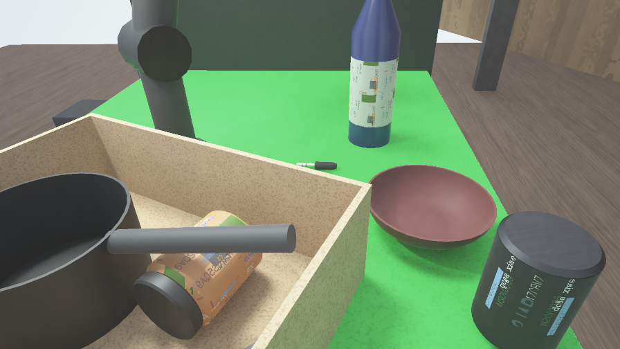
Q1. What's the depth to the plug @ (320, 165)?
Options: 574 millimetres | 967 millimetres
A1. 574 millimetres

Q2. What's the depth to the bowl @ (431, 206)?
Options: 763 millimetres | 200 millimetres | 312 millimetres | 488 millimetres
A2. 488 millimetres

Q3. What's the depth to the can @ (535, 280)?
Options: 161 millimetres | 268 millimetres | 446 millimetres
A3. 268 millimetres

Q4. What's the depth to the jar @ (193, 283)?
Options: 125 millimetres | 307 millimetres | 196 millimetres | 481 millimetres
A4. 307 millimetres

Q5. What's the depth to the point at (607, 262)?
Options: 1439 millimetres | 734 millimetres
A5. 1439 millimetres

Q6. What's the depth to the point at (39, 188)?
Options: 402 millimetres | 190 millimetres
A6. 402 millimetres

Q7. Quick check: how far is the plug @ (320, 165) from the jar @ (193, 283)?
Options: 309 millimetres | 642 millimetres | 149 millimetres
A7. 309 millimetres

